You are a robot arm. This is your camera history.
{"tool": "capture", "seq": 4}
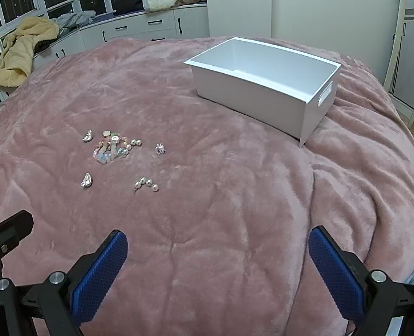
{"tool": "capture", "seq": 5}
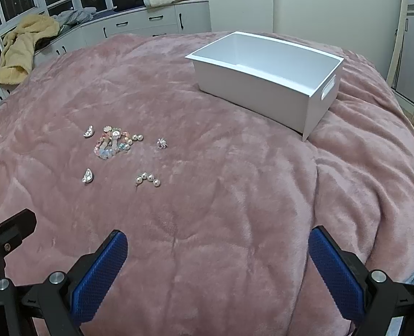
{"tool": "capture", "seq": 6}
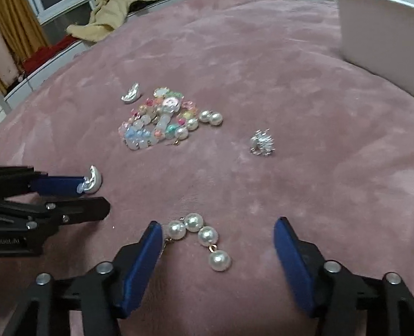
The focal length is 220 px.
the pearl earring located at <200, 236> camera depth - 12.4 centimeters
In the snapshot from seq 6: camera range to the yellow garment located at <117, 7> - 137.8 centimeters
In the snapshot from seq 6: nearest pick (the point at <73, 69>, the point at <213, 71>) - The point at <213, 71>
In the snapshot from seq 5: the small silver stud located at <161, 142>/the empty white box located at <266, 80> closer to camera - The empty white box
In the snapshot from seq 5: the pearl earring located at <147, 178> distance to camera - 36.1 centimeters
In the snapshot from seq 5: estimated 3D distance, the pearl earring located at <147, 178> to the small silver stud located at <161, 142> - 7.9 centimeters
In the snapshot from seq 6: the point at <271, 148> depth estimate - 15.5 centimeters
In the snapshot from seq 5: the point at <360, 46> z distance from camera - 104.0 centimeters
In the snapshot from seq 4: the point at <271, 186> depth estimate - 31.9 centimeters
